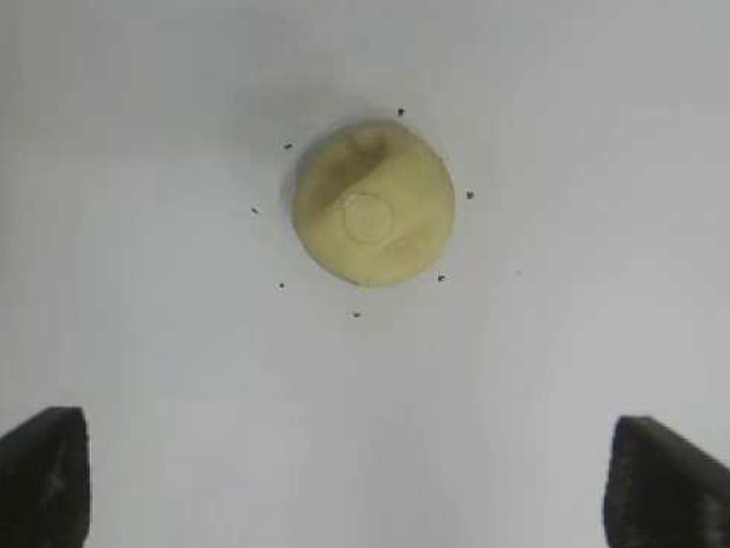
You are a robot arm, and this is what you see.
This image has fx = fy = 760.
**Question:** the depth at the spot at pixel (479, 80)?
**Answer:** Approx. 30.8 centimetres

**Question:** Say whether the spot at pixel (274, 154) is located less than 60 centimetres from the camera that shot this. Answer yes or no.
**Answer:** Yes

**Question:** What's the depth of the spot at pixel (314, 98) in this frame?
**Answer:** Approx. 31.0 centimetres

**Question:** How far away from the viewer does the spot at pixel (679, 294) sit?
**Answer:** Approx. 31.6 centimetres

**Question:** Depth of the spot at pixel (208, 38) from the viewer?
**Answer:** Approx. 30.9 centimetres

**Question:** Distance of the spot at pixel (208, 38) relative to the spot at pixel (314, 98)?
**Answer:** Approx. 4.9 centimetres

